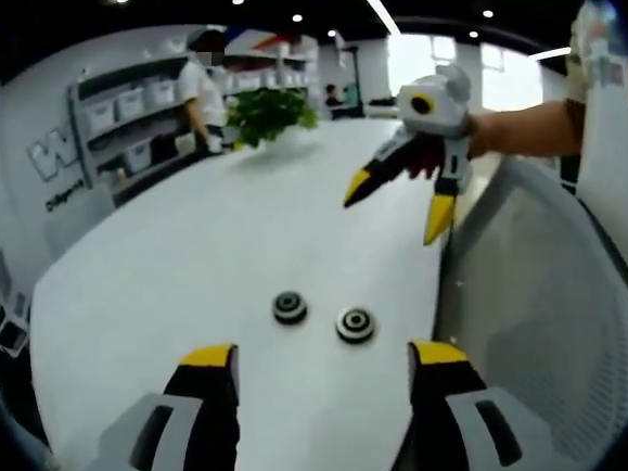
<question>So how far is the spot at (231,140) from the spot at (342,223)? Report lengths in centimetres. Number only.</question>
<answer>115.4</answer>
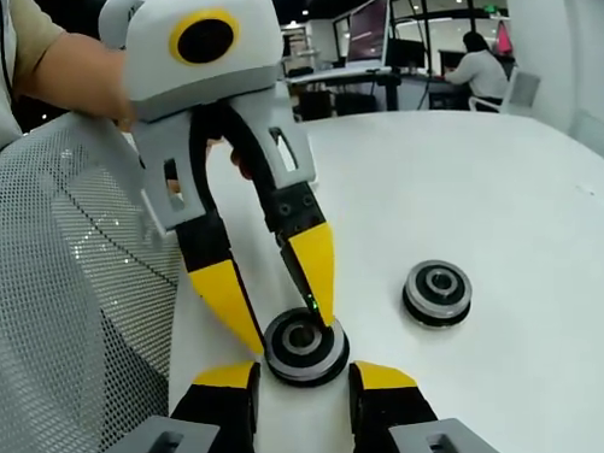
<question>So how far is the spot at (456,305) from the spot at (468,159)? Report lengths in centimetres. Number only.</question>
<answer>28.9</answer>
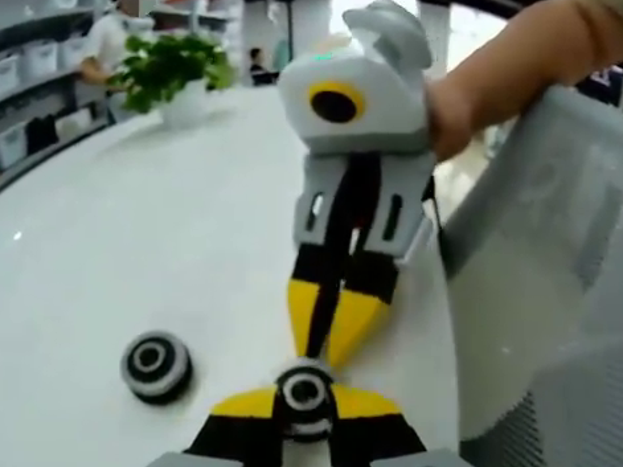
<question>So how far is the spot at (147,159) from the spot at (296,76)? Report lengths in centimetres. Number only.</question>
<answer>48.5</answer>
